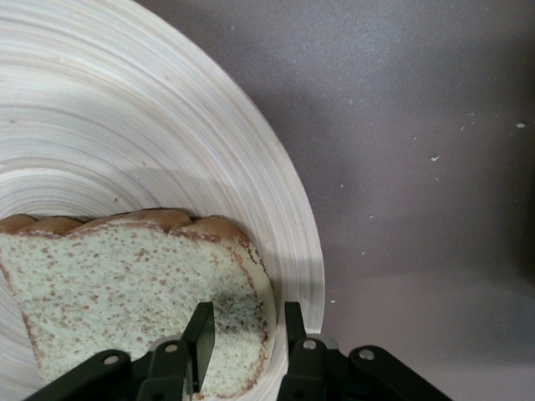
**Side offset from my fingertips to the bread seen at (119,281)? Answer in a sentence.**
Compared with the fingertips, the bread seen at (119,281) sits off to the side by 7 cm left.

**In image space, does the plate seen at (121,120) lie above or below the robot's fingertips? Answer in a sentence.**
The plate seen at (121,120) appears above the robot's fingertips in the picture.

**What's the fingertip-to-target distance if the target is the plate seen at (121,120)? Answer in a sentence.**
The distance separating the plate seen at (121,120) from the fingertips is 12 cm.

